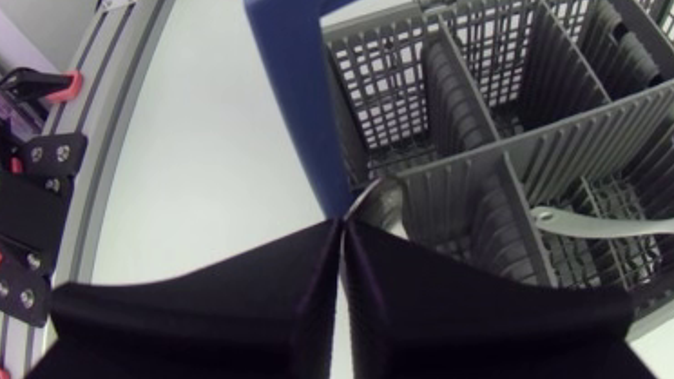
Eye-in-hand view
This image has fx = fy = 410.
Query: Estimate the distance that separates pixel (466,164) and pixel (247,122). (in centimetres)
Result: 20.4cm.
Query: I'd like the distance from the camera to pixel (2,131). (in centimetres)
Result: 25.7cm.
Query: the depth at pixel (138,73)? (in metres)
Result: 0.344m.
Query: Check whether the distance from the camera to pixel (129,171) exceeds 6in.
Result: Yep.
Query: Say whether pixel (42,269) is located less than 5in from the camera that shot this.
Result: Nope.
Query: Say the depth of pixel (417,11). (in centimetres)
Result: 17.7cm.
